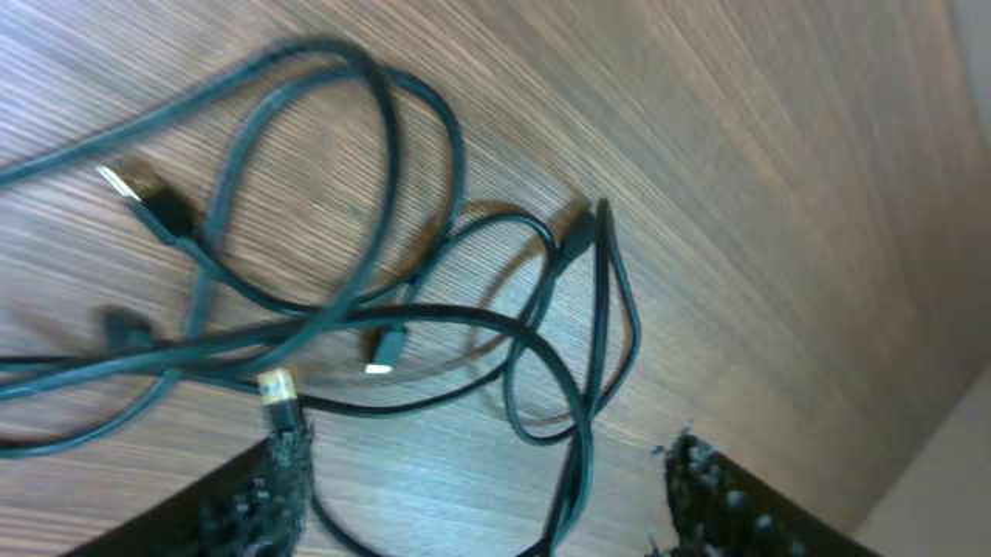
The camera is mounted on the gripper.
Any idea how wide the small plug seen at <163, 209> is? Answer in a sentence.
My estimate is 15 mm.
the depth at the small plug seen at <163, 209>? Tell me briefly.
About 183 mm from the camera.
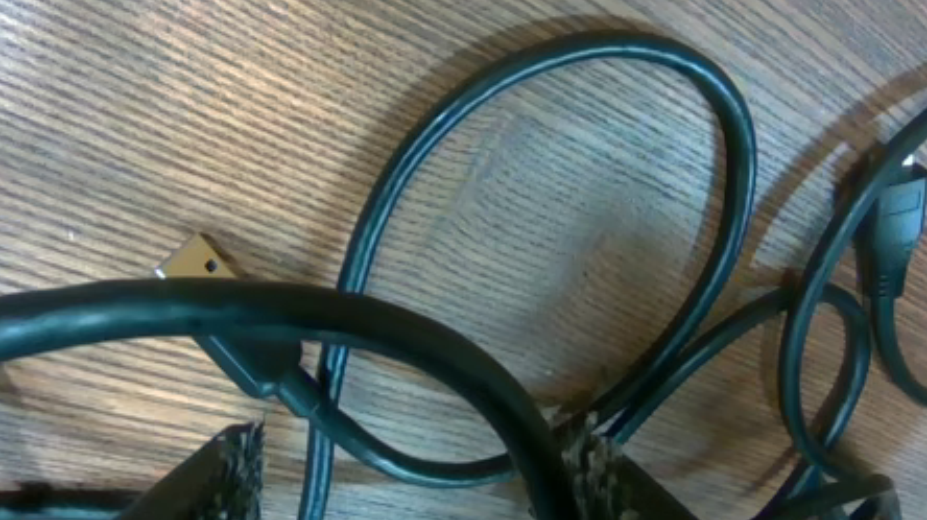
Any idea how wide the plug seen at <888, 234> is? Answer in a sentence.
My estimate is 16 mm.
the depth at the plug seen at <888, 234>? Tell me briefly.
About 174 mm from the camera.
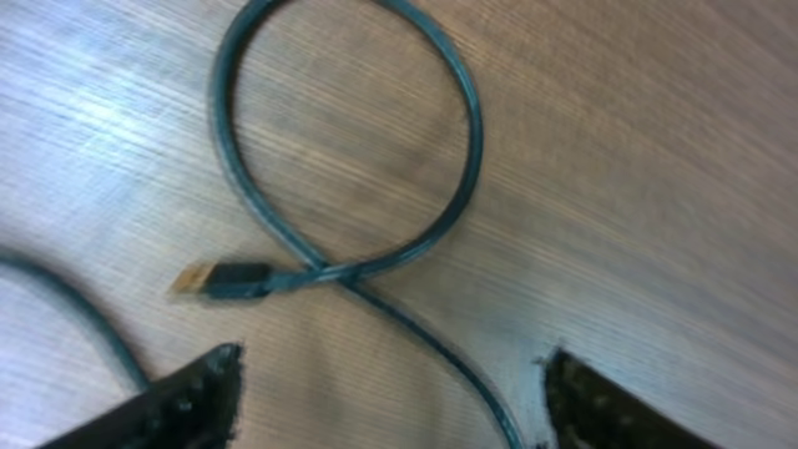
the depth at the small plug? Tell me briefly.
About 129 mm from the camera.
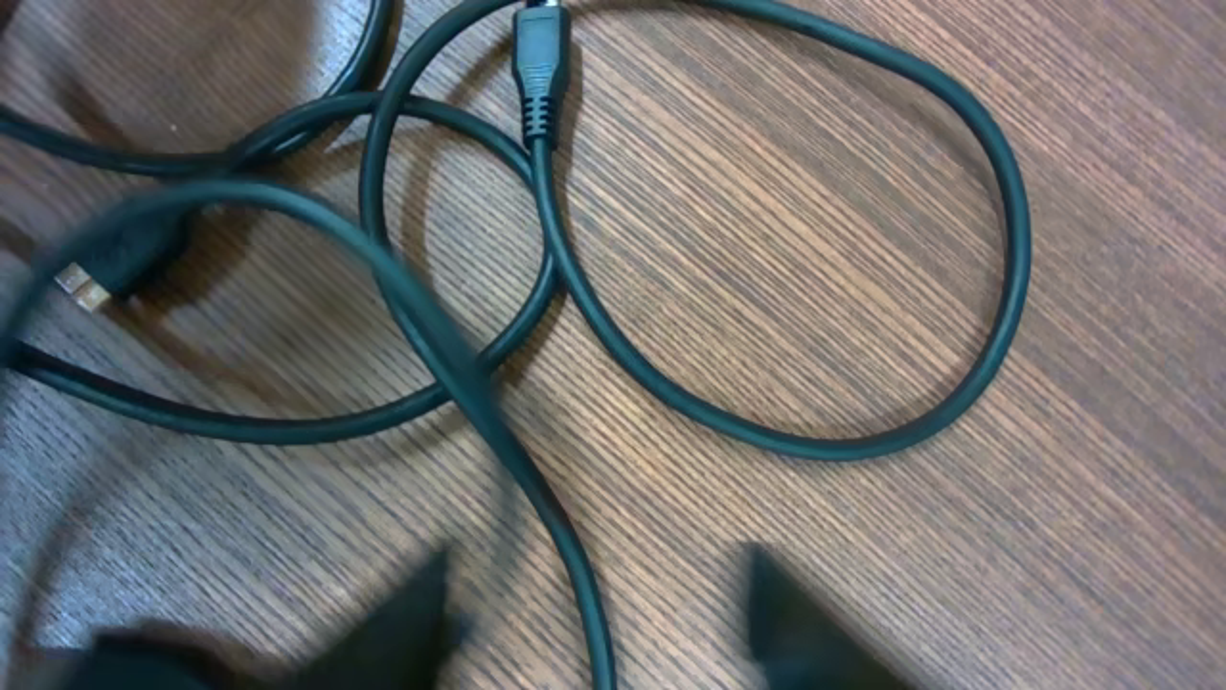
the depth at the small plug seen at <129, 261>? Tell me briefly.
About 139 mm from the camera.
